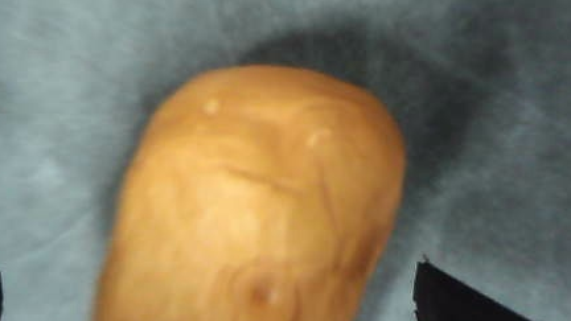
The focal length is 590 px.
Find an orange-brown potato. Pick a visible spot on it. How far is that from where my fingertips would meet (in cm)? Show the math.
Where the fingertips would meet: at (212, 286), depth ≈ 12.3 cm
Orange-brown potato: at (263, 188), depth ≈ 9.0 cm
Forward = object depth - fingertip depth = 9.0 - 12.3 = -3.3 cm
Right of the fingertips ≈ 0.8 cm
Down from the fingertips ≈ -2.3 cm
Straight-line distance = sqrt(forward^2 + right^2 + down^2) = sqrt((-3.3)^2 + 0.8^2 + (-2.3)^2) = 4.1 cm
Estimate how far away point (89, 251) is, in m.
0.147
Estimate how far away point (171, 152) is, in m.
0.095
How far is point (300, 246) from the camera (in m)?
0.089
